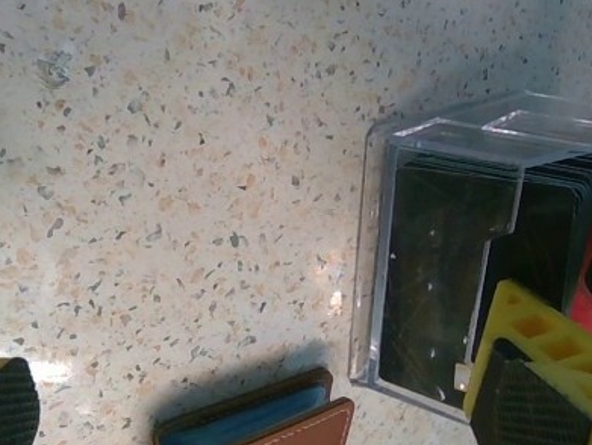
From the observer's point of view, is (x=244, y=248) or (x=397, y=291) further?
(x=397, y=291)

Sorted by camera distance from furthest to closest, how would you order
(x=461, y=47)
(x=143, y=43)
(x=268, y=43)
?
(x=461, y=47)
(x=268, y=43)
(x=143, y=43)

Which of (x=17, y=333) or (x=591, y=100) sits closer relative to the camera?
(x=17, y=333)

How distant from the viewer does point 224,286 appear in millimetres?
178

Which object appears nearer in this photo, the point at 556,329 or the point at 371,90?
the point at 556,329

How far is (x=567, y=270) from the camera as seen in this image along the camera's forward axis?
7.21 inches

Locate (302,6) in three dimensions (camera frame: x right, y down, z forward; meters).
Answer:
(0.002, -0.060, 0.159)

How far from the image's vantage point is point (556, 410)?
8.1 centimetres

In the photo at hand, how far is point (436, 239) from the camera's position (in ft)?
0.652

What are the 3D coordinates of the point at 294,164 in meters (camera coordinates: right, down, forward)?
(-0.001, -0.018, 0.179)

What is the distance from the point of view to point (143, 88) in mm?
137

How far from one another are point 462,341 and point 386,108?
0.271ft

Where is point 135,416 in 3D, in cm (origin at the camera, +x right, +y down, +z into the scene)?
(-4.7, 5.6, 17.3)

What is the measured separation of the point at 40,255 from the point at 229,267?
0.189ft

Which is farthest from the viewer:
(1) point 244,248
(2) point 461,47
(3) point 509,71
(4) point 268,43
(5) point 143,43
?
(3) point 509,71

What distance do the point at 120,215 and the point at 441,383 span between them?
134 mm

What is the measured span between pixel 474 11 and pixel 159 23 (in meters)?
0.127

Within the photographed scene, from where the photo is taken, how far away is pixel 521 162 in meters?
0.176

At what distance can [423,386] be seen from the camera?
0.224 metres

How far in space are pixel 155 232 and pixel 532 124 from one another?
14.1 cm

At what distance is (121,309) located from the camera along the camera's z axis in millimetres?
156

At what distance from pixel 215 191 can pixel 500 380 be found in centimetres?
8.8

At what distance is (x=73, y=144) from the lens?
130 mm
